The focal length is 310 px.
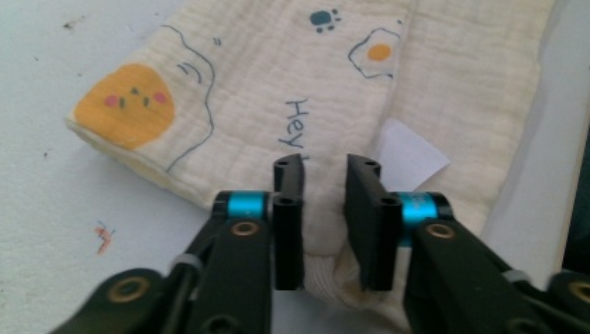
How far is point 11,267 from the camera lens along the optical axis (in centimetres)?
11.5

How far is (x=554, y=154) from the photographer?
0.404 feet

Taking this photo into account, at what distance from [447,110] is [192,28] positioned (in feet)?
0.401

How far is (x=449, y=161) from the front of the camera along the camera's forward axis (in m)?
0.123

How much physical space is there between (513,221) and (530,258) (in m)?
0.013

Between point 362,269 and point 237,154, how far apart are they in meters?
0.061

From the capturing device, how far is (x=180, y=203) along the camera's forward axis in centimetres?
11.5

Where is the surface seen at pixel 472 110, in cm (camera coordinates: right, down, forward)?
(7.9, -2.5, 13.5)

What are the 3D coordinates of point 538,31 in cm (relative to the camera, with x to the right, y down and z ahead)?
(12.3, -6.9, 15.4)

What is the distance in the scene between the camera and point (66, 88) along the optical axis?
15.5 centimetres

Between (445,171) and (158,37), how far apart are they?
5.29 inches

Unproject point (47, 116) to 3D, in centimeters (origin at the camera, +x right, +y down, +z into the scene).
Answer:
(-12.0, -2.5, 14.7)

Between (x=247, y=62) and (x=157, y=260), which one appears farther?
(x=247, y=62)

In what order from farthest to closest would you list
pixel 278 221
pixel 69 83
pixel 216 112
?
pixel 69 83
pixel 216 112
pixel 278 221

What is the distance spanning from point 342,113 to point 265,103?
0.109ft

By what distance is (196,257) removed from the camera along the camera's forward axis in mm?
66

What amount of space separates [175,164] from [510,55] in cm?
16.1

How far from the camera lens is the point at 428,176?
4.27 inches

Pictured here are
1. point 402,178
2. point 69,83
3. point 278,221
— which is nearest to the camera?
point 278,221

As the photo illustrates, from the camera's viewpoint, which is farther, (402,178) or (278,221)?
(402,178)

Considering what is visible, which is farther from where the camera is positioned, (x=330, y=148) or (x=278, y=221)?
(x=330, y=148)

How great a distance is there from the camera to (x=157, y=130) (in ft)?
0.366

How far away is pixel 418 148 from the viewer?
0.117 metres
